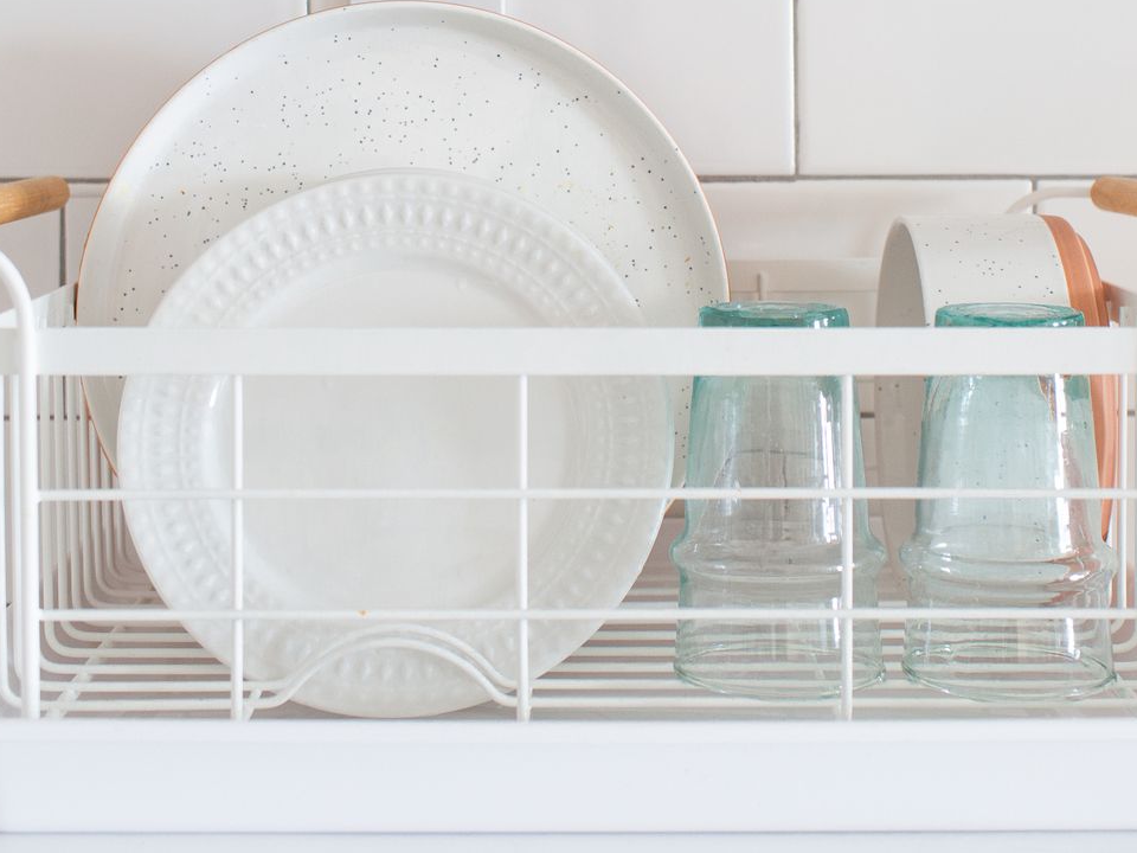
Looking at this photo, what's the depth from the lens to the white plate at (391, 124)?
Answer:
approximately 33.1 inches
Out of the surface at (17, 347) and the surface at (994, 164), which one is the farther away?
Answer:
the surface at (994, 164)
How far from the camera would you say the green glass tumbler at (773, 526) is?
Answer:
approximately 30.0 inches
